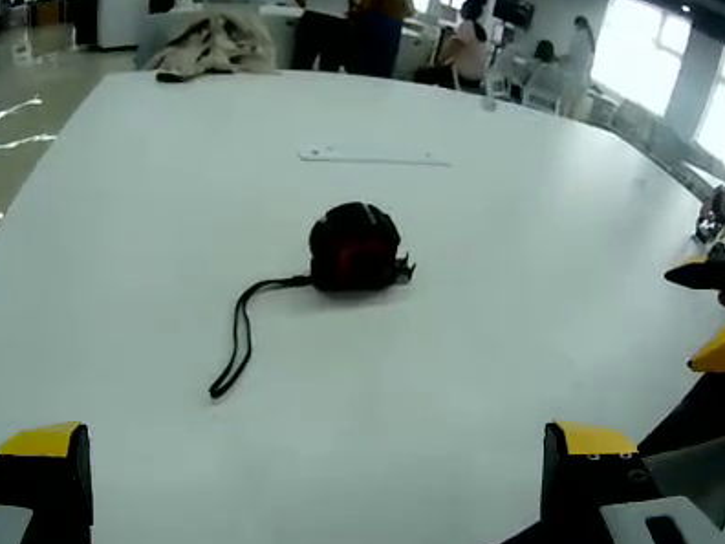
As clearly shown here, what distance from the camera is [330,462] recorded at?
0.266 metres

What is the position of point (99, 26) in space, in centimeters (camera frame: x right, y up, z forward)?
(-351.2, 326.1, 356.0)

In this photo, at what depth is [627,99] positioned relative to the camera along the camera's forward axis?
13.173 ft

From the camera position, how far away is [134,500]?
20.2 centimetres

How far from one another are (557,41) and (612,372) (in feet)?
21.592

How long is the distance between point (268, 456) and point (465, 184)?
0.560 metres

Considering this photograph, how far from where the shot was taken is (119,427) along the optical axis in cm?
23.8

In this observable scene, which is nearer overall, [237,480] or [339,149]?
[237,480]

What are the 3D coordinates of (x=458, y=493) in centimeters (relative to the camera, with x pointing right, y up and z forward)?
(7.7, -17.4, 26.3)

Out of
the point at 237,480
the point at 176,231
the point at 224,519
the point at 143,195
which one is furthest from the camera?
the point at 143,195

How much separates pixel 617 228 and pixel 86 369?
91.9 cm

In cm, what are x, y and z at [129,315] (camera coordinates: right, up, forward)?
(-21.5, -4.5, 31.4)

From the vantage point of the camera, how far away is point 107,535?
175 mm

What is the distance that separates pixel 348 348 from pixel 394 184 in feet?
1.091

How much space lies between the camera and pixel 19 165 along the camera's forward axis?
167.1cm

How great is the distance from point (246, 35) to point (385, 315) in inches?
42.25

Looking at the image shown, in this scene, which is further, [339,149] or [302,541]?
[339,149]

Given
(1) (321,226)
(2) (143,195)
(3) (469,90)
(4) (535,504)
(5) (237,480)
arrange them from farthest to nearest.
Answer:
1. (3) (469,90)
2. (2) (143,195)
3. (1) (321,226)
4. (4) (535,504)
5. (5) (237,480)

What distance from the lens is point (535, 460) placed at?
0.293 meters

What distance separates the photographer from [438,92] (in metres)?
1.189

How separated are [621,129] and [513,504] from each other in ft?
17.594

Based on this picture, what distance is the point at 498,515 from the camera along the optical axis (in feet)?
0.824

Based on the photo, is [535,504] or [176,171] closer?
[535,504]
